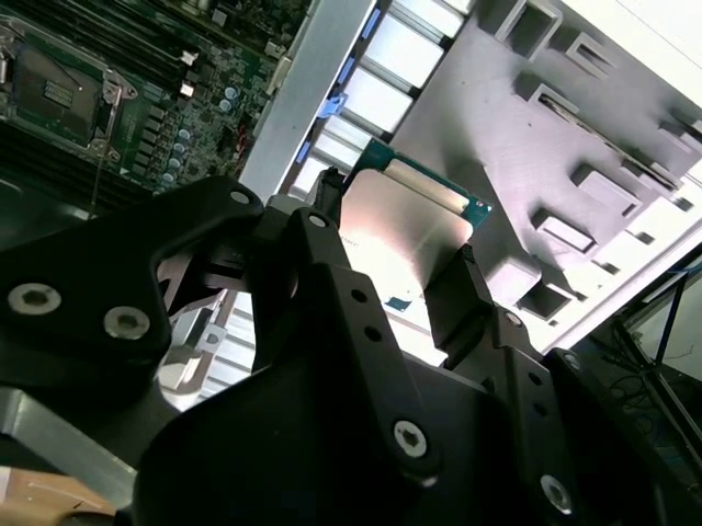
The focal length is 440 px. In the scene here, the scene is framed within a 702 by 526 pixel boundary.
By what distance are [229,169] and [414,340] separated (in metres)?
0.253

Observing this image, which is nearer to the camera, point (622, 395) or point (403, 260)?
point (403, 260)

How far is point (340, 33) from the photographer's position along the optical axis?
0.495ft

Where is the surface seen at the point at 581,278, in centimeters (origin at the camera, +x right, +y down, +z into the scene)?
(22.3, 1.8, 41.5)

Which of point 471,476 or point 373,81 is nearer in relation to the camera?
point 471,476

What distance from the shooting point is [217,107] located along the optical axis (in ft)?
1.024

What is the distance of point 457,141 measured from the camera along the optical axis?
0.336m

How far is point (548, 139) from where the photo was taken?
0.333 m

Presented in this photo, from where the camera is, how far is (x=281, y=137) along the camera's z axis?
0.566 feet

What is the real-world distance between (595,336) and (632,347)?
0.185 m

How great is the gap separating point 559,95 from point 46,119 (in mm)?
377

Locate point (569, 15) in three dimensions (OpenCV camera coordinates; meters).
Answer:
(0.139, -0.154, 0.270)

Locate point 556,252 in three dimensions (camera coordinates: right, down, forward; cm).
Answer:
(18.8, -0.7, 39.1)

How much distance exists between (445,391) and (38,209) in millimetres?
362

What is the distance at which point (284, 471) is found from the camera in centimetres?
6.1

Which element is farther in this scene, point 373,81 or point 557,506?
point 373,81

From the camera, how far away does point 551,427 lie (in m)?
0.084

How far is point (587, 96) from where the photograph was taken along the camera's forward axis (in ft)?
1.026

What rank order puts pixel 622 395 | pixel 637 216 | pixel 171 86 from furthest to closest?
pixel 622 395 > pixel 637 216 > pixel 171 86

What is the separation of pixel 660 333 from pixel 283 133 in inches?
61.75

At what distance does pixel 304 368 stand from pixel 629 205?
0.368m

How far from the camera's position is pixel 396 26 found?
0.292 metres

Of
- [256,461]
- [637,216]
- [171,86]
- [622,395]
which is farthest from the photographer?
[622,395]
